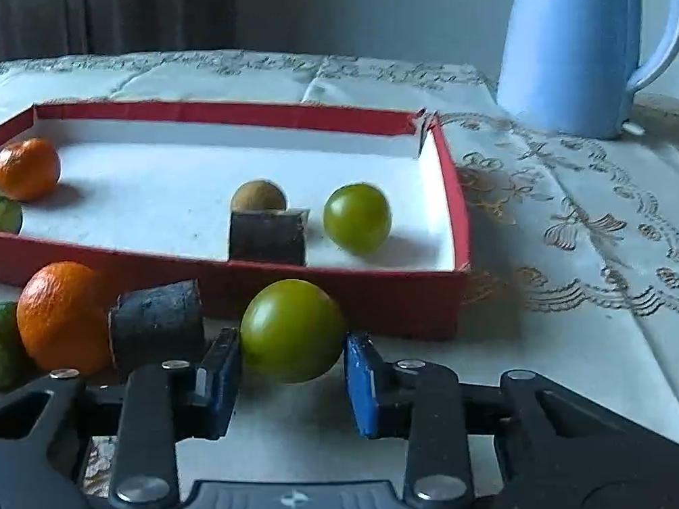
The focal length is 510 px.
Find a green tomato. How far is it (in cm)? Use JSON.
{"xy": [292, 339], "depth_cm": 13.3}
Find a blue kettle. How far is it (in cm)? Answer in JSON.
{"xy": [578, 27], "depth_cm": 39.3}
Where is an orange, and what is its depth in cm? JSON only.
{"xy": [61, 324], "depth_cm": 16.0}
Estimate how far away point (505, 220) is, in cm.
28.4
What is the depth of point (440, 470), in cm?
6.0
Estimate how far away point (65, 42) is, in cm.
94.4
